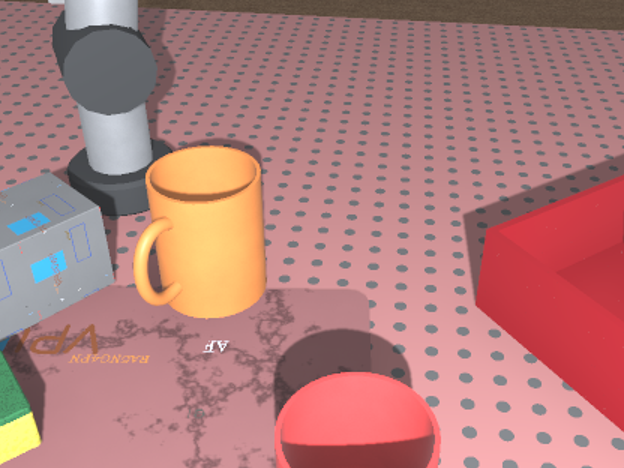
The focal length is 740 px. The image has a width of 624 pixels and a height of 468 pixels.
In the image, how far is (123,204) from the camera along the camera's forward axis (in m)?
0.691

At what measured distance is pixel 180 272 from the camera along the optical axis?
1.837ft

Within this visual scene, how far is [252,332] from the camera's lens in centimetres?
56.8

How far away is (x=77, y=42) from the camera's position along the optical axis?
1.979 feet

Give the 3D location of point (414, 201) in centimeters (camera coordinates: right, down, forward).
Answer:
(10.0, -3.2, 71.8)

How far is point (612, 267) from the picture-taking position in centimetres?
62.6

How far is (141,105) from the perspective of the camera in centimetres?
68.0

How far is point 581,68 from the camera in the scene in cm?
98.4

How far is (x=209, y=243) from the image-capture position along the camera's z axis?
1.771 feet

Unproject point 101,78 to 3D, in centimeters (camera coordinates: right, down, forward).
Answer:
(-17.5, -13.0, 62.7)

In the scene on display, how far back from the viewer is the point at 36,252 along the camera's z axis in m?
0.552
